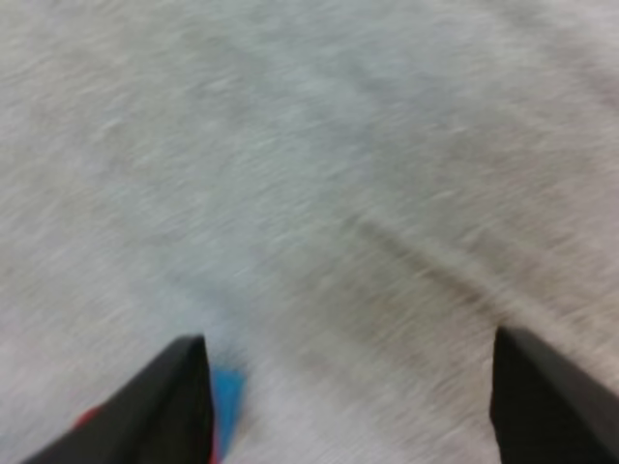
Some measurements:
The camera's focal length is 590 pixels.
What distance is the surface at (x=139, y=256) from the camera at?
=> 308 millimetres
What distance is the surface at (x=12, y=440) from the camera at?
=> 312 millimetres
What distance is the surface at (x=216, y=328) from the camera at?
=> 303 millimetres
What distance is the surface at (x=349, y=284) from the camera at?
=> 296 millimetres
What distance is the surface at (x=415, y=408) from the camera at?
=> 291 millimetres
